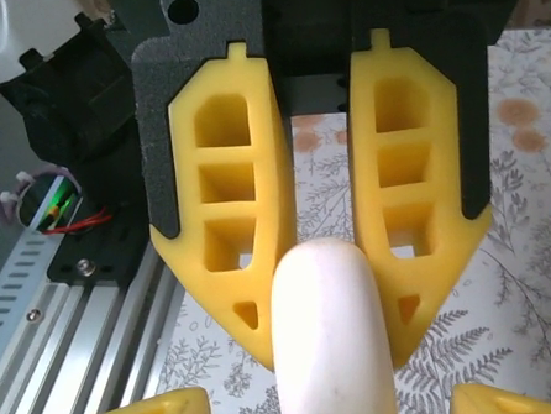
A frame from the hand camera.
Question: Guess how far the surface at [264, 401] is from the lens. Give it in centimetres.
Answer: 30.7 cm

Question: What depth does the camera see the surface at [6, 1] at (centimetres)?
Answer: 30.1 cm

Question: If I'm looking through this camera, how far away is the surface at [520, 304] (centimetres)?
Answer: 31.4 cm

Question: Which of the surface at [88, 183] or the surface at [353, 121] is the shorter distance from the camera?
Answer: the surface at [353, 121]

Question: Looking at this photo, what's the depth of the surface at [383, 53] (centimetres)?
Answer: 9.0 cm

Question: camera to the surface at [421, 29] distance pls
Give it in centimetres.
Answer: 8.9 cm

